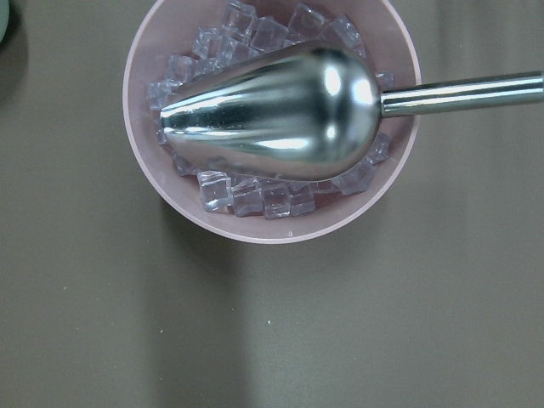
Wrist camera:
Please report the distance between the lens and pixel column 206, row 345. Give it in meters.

0.358

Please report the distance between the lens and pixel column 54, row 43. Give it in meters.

0.359

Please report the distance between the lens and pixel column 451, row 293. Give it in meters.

0.356

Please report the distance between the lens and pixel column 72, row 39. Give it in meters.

0.359

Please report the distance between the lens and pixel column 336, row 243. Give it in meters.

0.357

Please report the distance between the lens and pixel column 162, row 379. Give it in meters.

0.358

